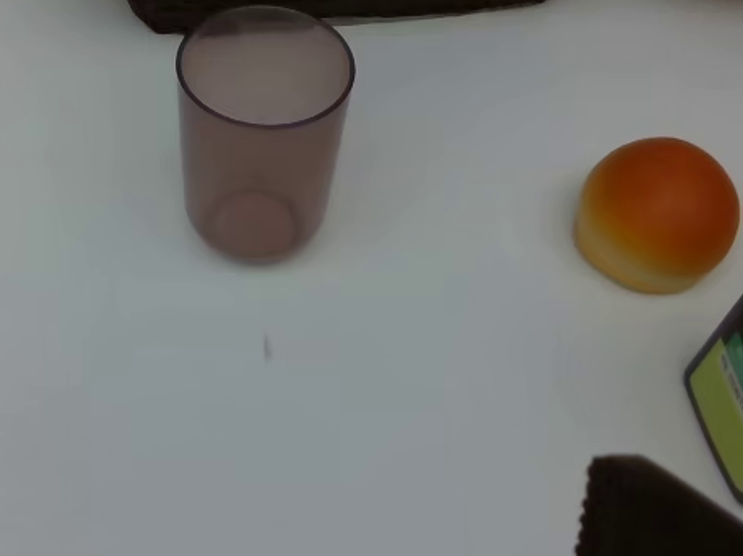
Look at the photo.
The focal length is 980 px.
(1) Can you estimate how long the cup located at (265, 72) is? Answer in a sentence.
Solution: The longest side of the cup located at (265, 72) is approximately 0.106 m.
